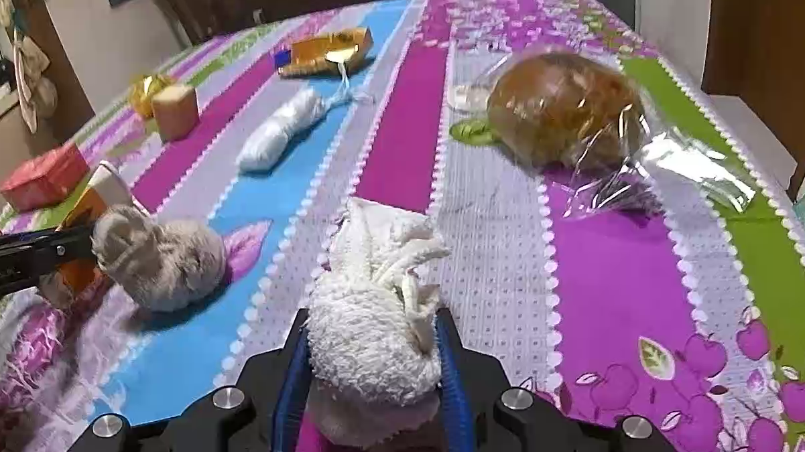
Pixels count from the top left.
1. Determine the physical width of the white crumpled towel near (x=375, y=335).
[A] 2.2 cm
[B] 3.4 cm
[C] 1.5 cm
[B] 3.4 cm
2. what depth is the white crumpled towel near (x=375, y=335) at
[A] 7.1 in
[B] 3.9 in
[B] 3.9 in
